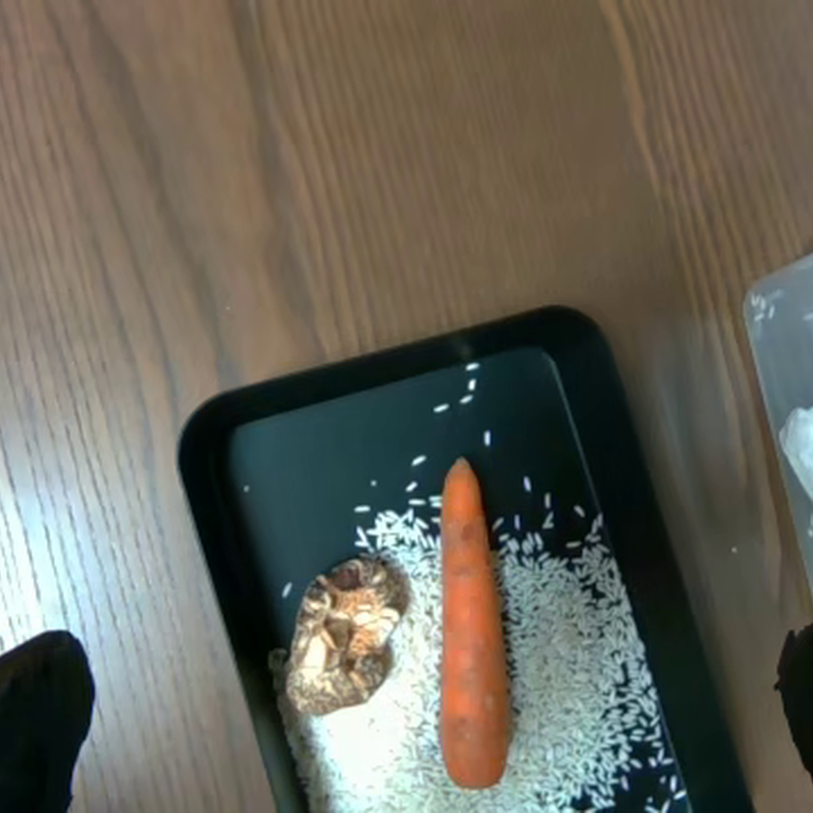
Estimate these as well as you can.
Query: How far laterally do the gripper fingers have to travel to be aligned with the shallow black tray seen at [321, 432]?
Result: Looks like 5.1 cm left.
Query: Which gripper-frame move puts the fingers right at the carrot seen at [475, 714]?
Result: Should be 1.6 cm right, 17.3 cm down and 14.4 cm forward.
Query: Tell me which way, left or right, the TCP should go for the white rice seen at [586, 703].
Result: The answer is right.
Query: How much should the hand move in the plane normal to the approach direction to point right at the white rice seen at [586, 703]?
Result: The in-plane displacement from the gripper axis to the white rice seen at [586, 703] amounts to 6.9 cm right and 20.0 cm down.
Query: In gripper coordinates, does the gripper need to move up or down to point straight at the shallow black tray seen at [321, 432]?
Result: For pointing at the shallow black tray seen at [321, 432], the required vertical shift in gripper coordinates is down.
